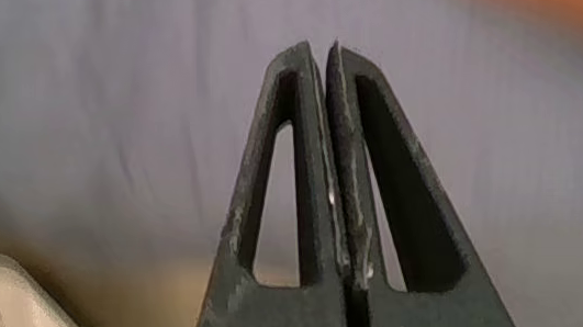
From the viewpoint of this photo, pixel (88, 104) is 14in away.
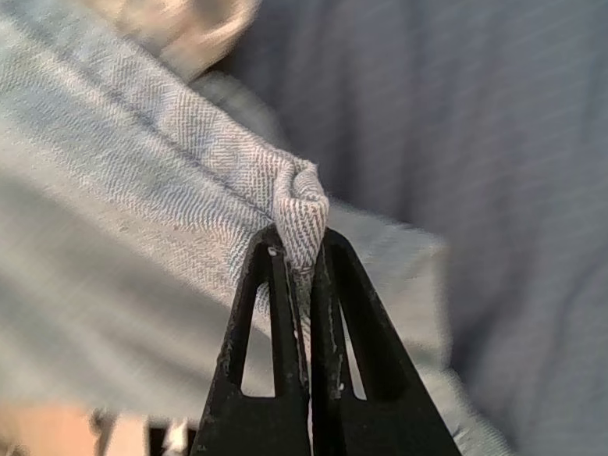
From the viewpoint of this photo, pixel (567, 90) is 8in away.
